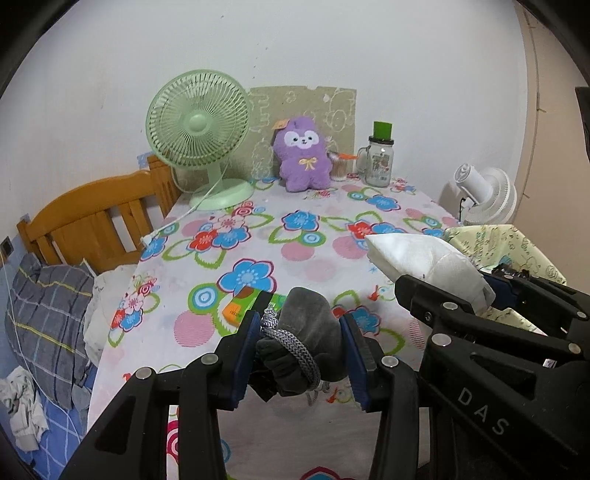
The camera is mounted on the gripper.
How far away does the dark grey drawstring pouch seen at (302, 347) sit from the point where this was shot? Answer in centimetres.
9.9 cm
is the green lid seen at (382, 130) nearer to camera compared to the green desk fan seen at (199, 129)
No
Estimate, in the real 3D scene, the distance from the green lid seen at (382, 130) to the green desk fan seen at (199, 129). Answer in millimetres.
446 mm
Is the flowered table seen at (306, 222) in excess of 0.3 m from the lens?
Yes
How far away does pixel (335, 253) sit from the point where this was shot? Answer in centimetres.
36.1 cm
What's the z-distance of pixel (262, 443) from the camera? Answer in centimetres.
15.1 cm
